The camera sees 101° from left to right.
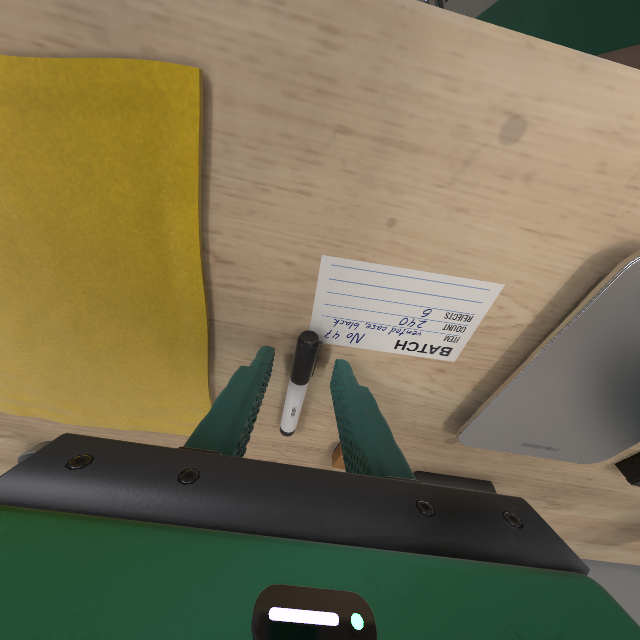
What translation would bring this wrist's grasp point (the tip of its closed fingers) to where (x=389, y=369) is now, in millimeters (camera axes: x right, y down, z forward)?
(75, 7, 29)

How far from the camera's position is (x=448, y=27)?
11.0cm

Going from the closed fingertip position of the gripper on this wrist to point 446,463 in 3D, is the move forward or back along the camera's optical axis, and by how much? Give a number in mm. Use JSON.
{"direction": "forward", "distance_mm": 126}

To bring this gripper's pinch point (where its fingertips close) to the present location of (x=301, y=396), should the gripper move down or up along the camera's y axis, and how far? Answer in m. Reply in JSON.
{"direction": "down", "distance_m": 0.032}

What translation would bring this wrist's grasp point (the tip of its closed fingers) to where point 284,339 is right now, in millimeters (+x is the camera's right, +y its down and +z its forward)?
(-16, -21, 13)

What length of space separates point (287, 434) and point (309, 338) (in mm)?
131

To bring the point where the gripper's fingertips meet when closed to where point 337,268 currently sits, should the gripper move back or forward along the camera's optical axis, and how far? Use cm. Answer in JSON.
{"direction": "back", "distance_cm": 2.7}

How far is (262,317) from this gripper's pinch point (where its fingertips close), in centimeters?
5.0

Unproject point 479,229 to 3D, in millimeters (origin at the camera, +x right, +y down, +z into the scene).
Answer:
(96, -55, 158)

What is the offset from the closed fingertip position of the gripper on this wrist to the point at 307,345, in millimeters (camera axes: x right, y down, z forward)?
(4, -18, -7)

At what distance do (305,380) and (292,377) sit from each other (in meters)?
0.011

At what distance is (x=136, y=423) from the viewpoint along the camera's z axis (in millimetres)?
296

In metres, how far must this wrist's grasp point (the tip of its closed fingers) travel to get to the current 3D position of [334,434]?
0.138

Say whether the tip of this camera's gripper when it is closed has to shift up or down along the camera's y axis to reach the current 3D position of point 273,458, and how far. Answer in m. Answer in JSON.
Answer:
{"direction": "down", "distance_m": 0.144}

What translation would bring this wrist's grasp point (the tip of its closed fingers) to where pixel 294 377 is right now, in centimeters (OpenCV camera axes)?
(-0.8, 1.2, 1.6)

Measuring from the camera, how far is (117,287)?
0.622ft

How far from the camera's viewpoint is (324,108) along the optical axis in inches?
5.02

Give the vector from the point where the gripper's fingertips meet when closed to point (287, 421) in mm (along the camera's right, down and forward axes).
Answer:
(-19, 64, 55)

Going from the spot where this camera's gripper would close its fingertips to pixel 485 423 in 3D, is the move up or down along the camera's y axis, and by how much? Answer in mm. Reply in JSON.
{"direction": "down", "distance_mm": 60}
